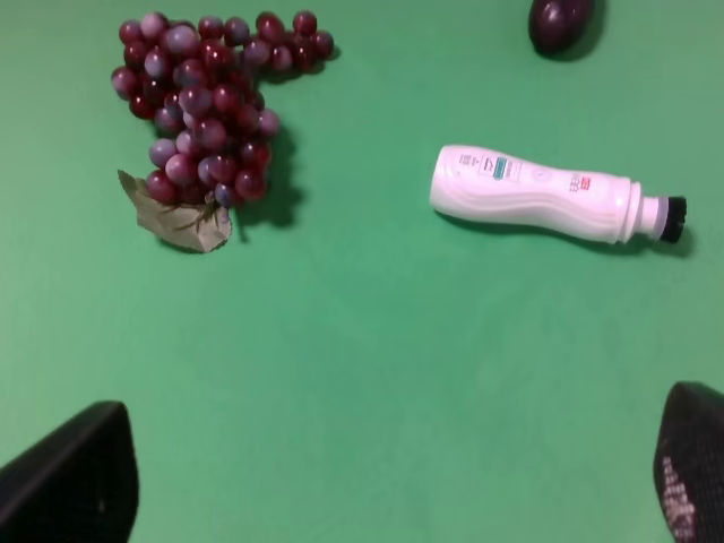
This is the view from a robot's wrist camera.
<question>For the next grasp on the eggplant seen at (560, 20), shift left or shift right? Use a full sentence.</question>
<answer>To line up with the eggplant seen at (560, 20), the gripper must shift right.</answer>
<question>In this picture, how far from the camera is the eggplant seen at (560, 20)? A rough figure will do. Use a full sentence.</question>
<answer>The distance between the lens and the eggplant seen at (560, 20) is 425 mm.</answer>
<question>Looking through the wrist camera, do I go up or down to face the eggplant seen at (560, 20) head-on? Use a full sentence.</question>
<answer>In image space, the end effector points at the eggplant seen at (560, 20) after moving up.</answer>
